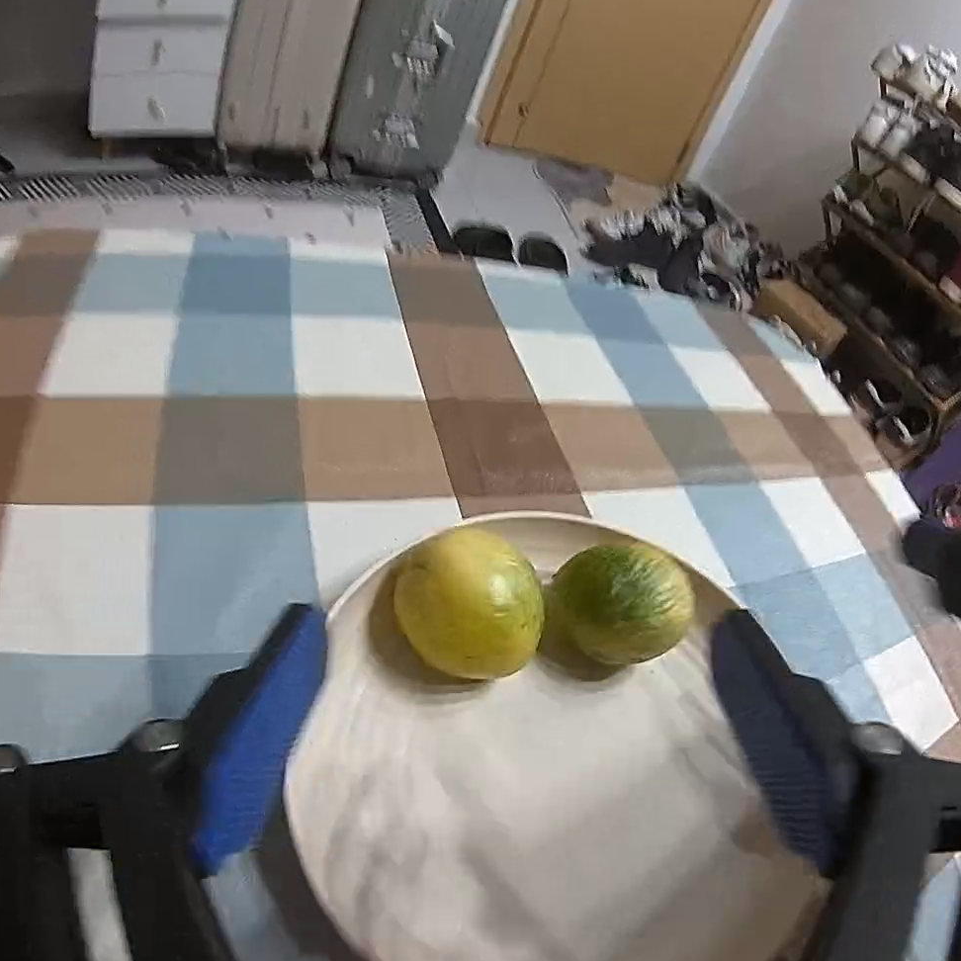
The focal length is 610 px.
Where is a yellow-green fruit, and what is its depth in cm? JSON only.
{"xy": [471, 605], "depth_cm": 18.0}
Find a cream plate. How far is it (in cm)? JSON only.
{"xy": [553, 850], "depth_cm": 17.1}
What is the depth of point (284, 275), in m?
0.34
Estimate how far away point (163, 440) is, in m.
0.23
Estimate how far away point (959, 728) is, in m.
0.27
